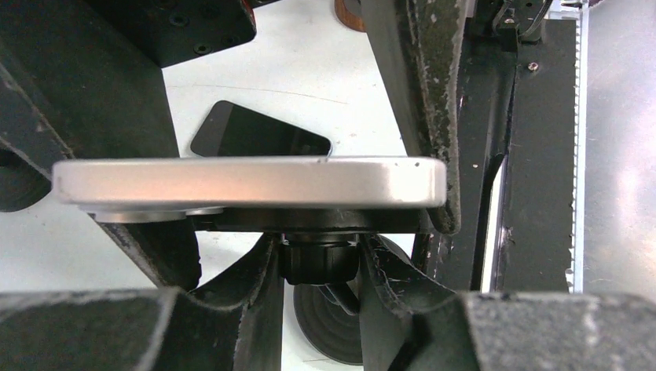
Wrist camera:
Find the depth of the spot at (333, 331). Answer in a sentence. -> Along the camera's viewing axis, the spot at (333, 331) is 28.3 centimeters out.
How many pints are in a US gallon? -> There are 8 pints in a US gallon.
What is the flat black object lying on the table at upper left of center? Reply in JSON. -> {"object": "phone"}
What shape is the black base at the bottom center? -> Round, like a disc
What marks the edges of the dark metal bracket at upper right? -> Scuffs and worn paint
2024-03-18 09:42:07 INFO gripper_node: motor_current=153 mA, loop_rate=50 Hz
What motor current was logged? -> The logged motor current was 153 mA.
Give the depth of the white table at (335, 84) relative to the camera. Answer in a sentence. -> In camera coordinates, the white table at (335, 84) has a depth of 38.1 centimeters.
